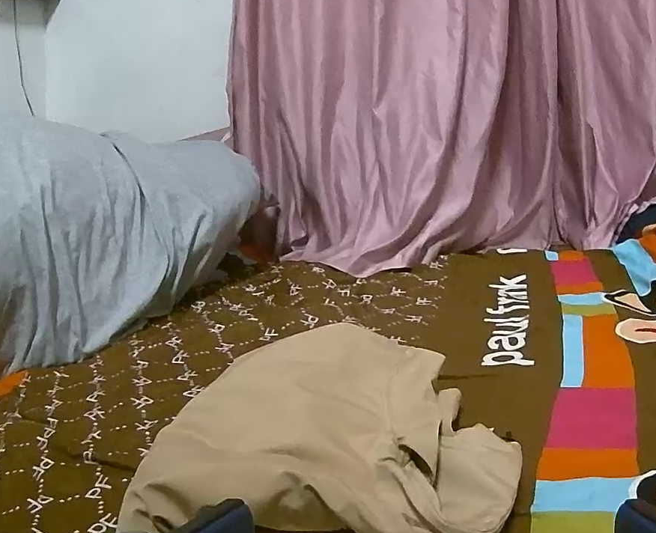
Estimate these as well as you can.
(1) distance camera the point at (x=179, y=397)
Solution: 2.3 feet.
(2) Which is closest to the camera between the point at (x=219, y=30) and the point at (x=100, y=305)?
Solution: The point at (x=100, y=305).
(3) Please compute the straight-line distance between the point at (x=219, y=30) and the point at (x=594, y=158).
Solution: 3.9 feet.
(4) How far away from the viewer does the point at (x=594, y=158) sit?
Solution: 4.5 feet.
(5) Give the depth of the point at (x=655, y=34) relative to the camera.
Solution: 4.1 feet.
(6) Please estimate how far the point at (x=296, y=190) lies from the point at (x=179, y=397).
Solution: 3.2 feet.
